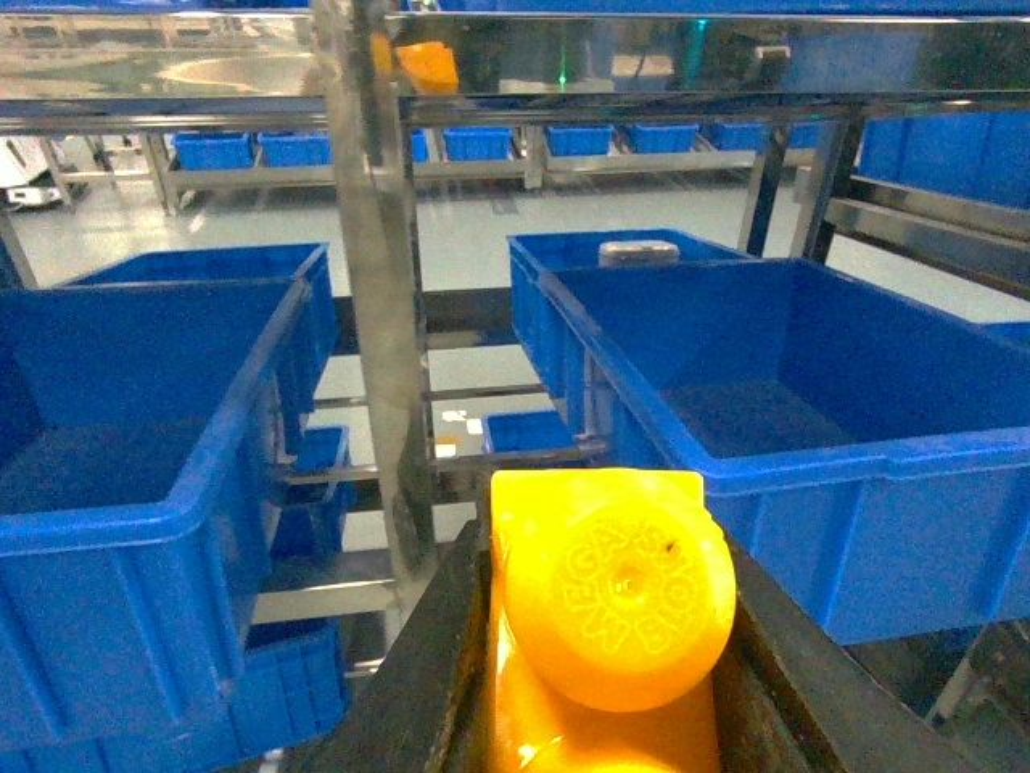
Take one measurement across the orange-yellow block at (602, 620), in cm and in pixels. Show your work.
True size ~ 2.7 cm
Opposite edges: (491, 620), (731, 620)
Size in the image = 731 - 491 = 240 px
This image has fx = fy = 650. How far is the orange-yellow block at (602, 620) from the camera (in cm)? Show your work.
Depth = focal length * true size / size in the image = 650 * 2.7 / 240 = 7.3 cm
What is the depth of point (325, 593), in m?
0.541
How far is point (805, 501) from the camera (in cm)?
39.1
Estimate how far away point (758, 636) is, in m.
0.067
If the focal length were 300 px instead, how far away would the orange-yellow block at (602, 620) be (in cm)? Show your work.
Depth = focal length * true size / size in the image = 300 * 2.7 / 240 = 3.4 cm
